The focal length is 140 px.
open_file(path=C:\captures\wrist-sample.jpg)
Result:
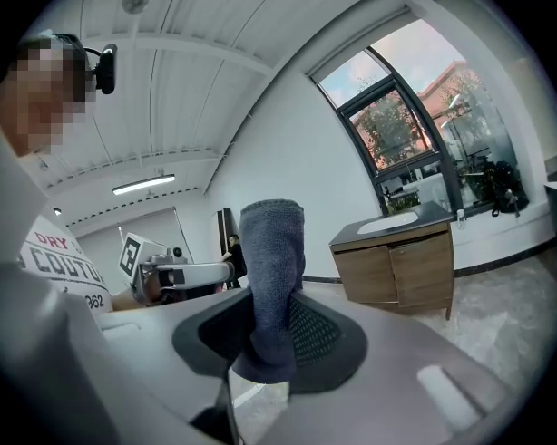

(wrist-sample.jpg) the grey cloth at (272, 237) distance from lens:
0.10m
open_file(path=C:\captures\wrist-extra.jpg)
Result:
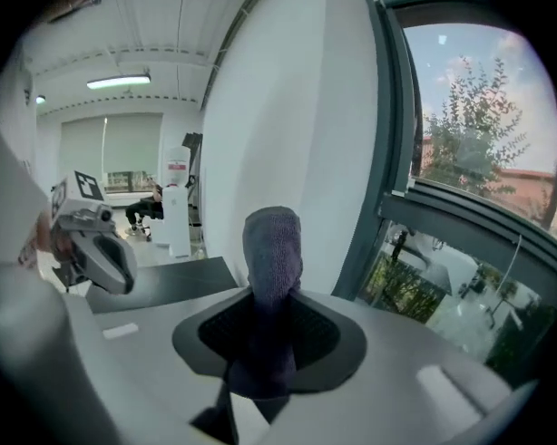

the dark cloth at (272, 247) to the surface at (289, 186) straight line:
0.16m
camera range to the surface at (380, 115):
0.24m
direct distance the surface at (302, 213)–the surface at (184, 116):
4.38m
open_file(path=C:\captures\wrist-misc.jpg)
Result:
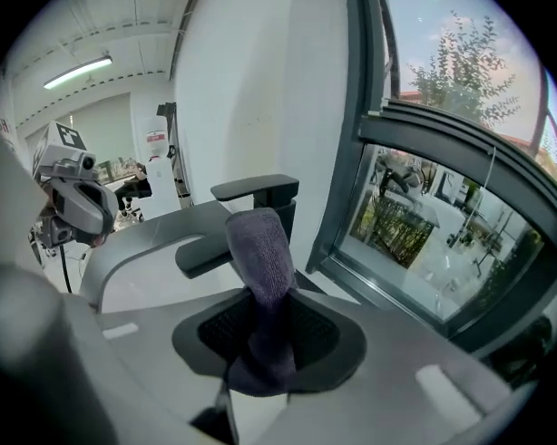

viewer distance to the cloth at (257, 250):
0.10m
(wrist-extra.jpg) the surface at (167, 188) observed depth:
1.19m
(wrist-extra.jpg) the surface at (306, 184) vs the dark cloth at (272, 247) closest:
The dark cloth at (272, 247)
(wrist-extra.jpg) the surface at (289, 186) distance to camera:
0.24m
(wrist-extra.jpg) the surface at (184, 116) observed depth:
2.58m
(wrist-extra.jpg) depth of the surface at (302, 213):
0.22m
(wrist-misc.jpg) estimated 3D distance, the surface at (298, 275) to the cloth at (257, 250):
0.18m
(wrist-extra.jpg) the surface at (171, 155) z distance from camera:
1.14m
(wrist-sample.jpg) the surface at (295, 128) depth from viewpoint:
1.45m
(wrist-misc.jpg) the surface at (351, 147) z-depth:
0.34m
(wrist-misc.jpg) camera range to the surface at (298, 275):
0.25m
